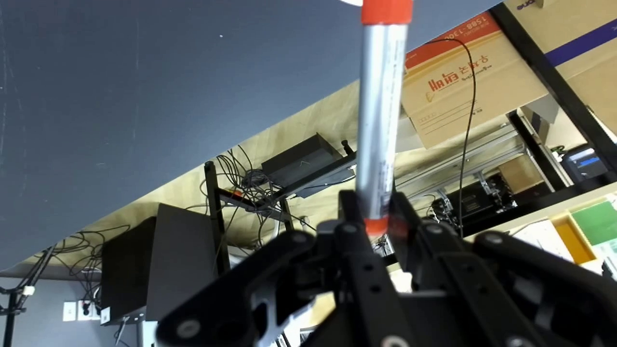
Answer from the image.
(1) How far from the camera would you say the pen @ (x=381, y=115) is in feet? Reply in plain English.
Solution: The z-distance from the camera to the pen @ (x=381, y=115) is 0.5 ft.
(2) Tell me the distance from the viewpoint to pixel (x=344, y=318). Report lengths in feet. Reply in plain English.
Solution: The z-distance from the camera to pixel (x=344, y=318) is 0.3 ft.
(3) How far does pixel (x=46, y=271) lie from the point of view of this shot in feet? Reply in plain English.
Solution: The camera's distance to pixel (x=46, y=271) comes out to 7.3 ft.
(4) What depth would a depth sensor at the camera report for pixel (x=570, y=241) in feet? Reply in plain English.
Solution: The z-distance from the camera to pixel (x=570, y=241) is 3.3 ft.
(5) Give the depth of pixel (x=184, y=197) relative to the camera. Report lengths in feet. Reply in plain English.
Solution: Pixel (x=184, y=197) is at a depth of 6.6 ft.
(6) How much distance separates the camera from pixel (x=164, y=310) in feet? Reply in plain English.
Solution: In camera coordinates, pixel (x=164, y=310) has a depth of 5.9 ft.
